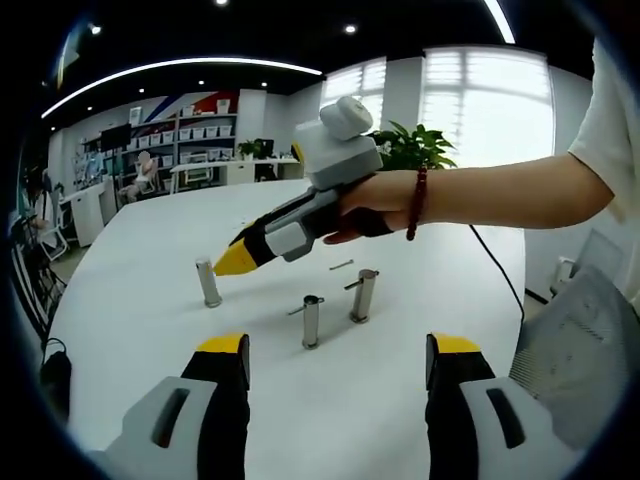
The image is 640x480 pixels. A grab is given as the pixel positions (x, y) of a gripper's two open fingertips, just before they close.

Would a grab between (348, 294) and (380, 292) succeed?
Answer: Yes

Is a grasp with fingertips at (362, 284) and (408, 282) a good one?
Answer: No

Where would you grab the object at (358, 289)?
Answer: [[339, 296], [389, 293]]

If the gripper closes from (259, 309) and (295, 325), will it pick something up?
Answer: No

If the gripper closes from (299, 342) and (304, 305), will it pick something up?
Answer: Yes

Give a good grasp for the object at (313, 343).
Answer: [[282, 331], [332, 313]]

